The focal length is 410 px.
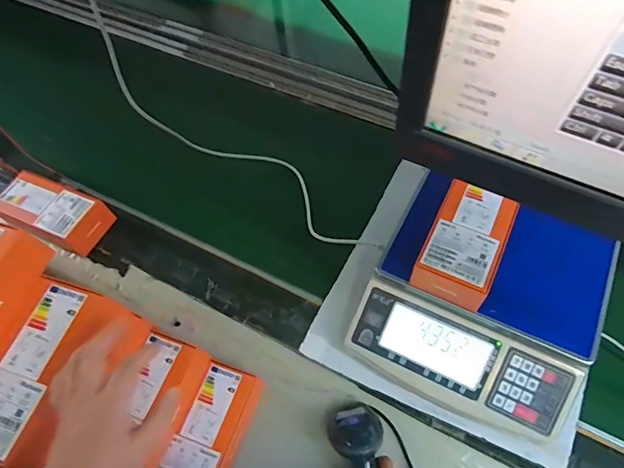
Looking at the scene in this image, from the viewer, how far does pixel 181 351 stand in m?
0.548

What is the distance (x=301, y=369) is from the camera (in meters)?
0.618

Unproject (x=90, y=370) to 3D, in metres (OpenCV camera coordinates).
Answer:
(-0.189, 0.119, 0.367)

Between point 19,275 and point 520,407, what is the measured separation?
0.604 metres

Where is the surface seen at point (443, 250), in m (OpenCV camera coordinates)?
(0.164, 0.021, 0.499)

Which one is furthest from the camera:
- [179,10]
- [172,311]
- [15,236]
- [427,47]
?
[179,10]

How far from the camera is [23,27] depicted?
1.311 meters

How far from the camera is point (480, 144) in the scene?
21.6cm

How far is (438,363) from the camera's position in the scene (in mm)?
542

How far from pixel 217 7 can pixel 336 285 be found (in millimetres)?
1350

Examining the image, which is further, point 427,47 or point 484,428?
point 484,428

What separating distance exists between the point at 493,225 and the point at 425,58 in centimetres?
37.2

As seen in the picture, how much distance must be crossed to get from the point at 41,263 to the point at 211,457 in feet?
1.026

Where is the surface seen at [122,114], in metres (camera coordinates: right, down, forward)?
(-0.668, -0.419, 1.546)

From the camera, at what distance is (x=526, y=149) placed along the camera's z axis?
204 millimetres

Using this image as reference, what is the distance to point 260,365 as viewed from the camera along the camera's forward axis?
0.632 metres

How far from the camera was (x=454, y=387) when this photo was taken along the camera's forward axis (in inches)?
20.82

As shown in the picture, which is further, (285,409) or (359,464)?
(285,409)

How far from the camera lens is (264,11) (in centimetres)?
159.7

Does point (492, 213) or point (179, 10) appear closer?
point (492, 213)

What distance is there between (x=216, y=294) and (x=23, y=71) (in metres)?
1.159

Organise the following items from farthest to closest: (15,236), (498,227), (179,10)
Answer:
(179,10) → (498,227) → (15,236)

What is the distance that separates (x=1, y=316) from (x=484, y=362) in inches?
22.12
